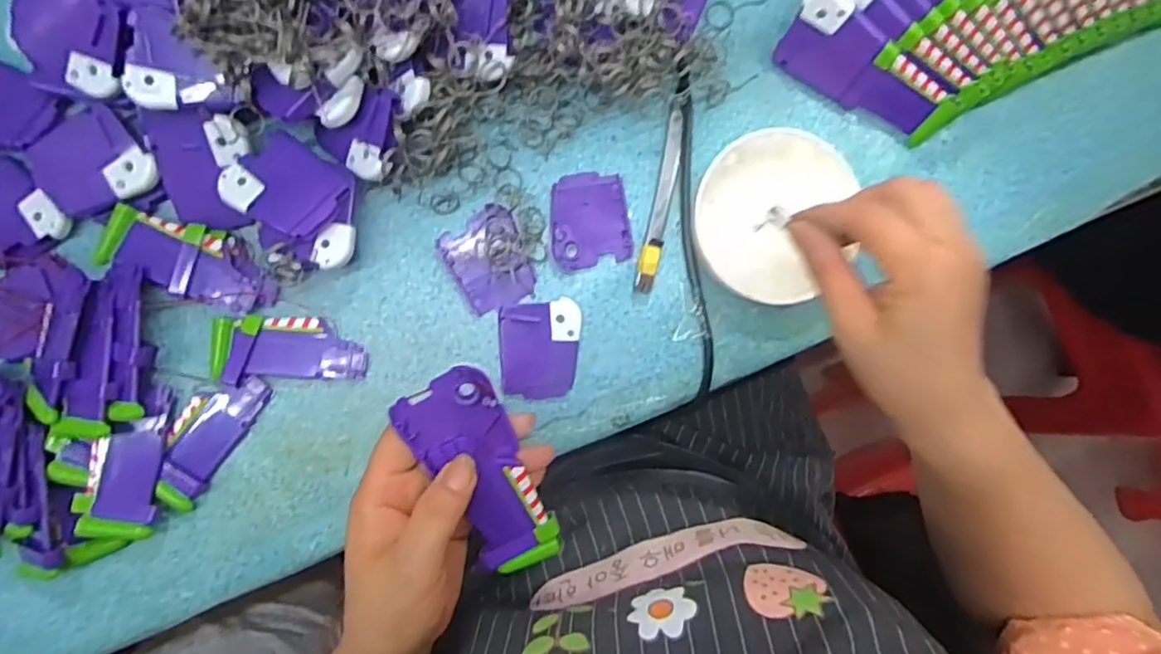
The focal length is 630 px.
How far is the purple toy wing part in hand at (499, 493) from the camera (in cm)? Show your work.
Edges: (430, 382), (537, 563)
Real size ~ 10.9 cm
Apparent size = sqrt((537 - 430)**2 + (563 - 382)**2) = 210 px
Distance = focal length * real size / apparent size = 630 * 10.9 / 210 = 32.7 cm
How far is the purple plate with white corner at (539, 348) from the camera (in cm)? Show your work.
Edges: (539, 303), (539, 399)
Real size ~ 6.2 cm
Apparent size = 399 - 303 = 96 px
Distance = focal length * real size / apparent size = 630 * 6.2 / 96 = 40.7 cm
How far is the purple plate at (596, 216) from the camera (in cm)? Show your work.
Edges: (587, 172), (587, 268)
Real size ~ 6.3 cm
Apparent size = 268 - 172 = 96 px
Distance = focal length * real size / apparent size = 630 * 6.3 / 96 = 41.3 cm
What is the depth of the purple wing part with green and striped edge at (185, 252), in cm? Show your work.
Edges: (99, 236), (277, 286)
Real size ~ 11.1 cm
Apparent size = sqrt((277 - 99)**2 + (286 - 236)**2) = 185 px
Distance = focal length * real size / apparent size = 630 * 11.1 / 185 = 37.8 cm
